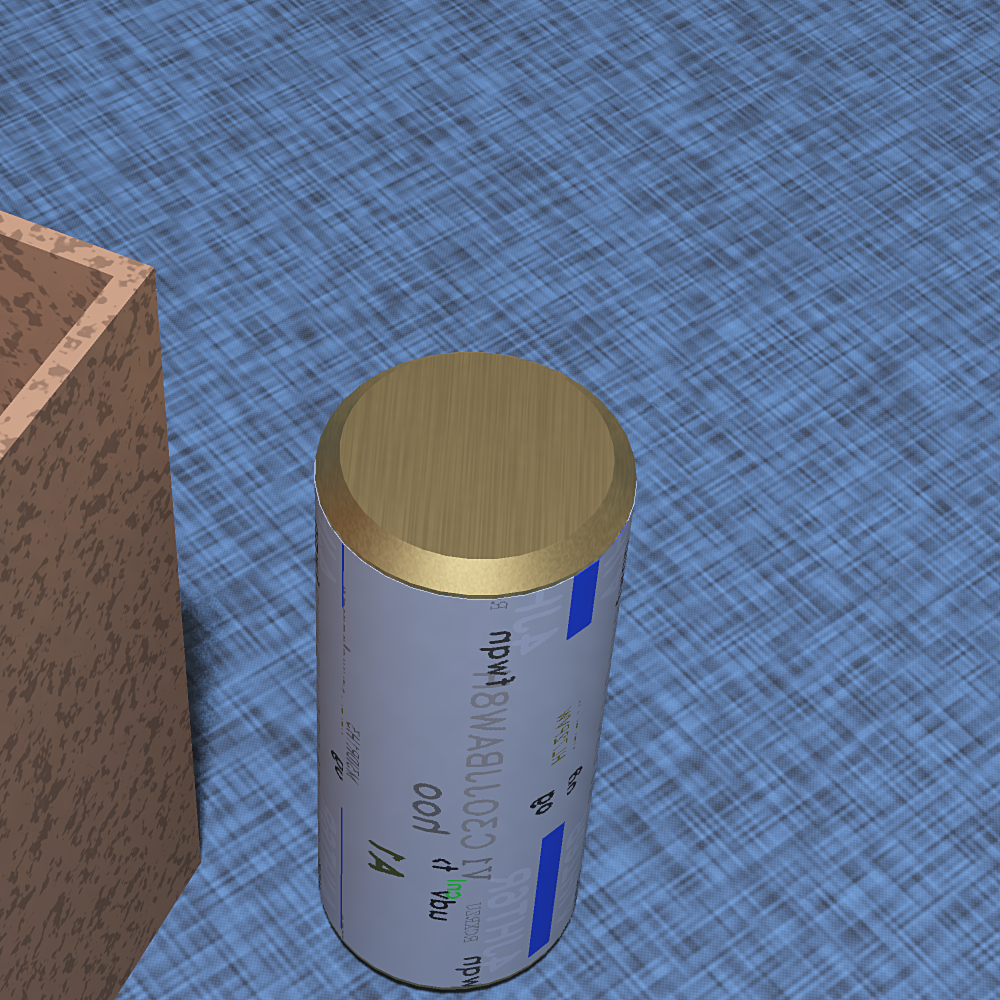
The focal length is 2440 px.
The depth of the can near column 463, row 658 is 40cm.
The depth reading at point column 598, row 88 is 66cm.
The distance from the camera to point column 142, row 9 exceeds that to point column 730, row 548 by 11cm.
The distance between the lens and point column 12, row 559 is 36cm.
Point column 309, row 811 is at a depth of 51cm.
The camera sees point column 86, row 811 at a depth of 43cm.
